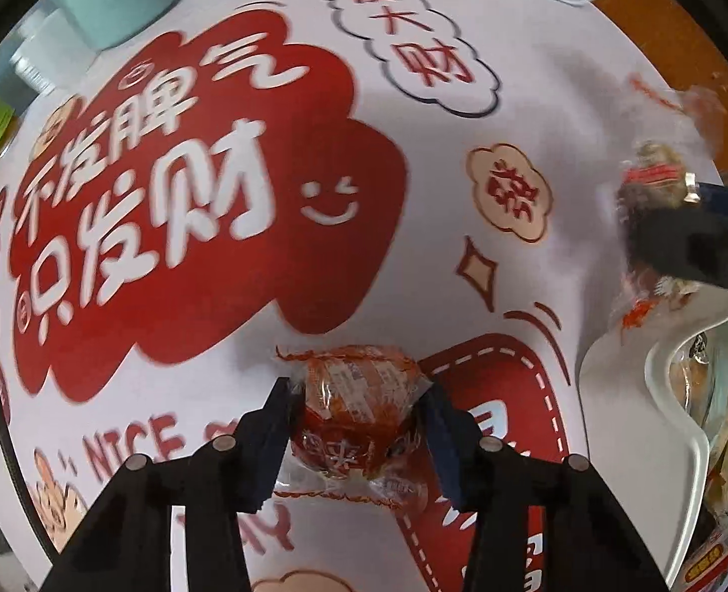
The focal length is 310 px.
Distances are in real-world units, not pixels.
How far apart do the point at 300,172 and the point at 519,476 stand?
148mm

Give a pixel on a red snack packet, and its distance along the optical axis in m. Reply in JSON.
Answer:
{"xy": [354, 409], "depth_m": 0.097}

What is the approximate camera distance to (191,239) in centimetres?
13.3

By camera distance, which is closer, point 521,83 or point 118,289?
point 118,289

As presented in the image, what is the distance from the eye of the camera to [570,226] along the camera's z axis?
13.8 cm

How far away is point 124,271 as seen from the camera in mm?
130

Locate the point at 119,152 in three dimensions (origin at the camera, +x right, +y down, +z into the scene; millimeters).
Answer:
(-161, -98, 140)

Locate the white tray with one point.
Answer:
[626, 368]

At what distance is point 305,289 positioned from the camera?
13.1 centimetres

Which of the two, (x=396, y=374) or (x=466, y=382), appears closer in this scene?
(x=396, y=374)

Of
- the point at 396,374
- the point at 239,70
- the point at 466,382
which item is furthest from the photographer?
the point at 239,70

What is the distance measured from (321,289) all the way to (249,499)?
8.8cm

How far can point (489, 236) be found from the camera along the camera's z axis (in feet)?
0.444

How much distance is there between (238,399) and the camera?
0.405ft

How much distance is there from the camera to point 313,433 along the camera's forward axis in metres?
0.098

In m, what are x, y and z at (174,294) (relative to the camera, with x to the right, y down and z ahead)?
(-0.091, -0.001, 0.129)

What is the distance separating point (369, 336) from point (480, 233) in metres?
0.071

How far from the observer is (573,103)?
151 millimetres

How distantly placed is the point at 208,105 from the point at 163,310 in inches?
4.91
